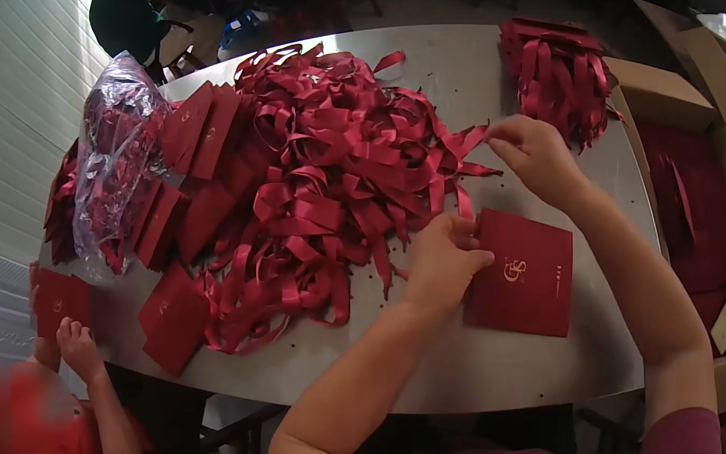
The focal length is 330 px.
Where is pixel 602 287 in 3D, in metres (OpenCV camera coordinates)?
(0.323, 0.075, 0.352)

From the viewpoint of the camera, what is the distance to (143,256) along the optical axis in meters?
0.47

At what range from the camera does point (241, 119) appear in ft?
1.50

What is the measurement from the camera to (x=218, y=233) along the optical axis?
45.3 centimetres

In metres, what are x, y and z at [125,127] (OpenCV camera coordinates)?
(-0.491, -0.214, 0.524)

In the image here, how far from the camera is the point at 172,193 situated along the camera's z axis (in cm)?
47.4

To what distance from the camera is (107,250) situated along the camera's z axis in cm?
52.6

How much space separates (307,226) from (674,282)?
41.3cm

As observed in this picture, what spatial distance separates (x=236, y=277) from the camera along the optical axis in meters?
0.43

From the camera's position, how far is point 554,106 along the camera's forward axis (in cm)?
40.4

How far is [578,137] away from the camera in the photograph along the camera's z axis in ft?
1.39

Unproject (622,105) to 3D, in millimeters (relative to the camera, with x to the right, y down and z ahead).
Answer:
(496, -251, 458)

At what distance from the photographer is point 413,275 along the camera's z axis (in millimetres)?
317

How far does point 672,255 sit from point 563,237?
245 millimetres

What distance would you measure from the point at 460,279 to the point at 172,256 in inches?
17.55

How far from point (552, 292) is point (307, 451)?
0.34 metres

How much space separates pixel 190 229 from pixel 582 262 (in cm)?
57.2

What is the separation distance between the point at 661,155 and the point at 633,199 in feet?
0.69
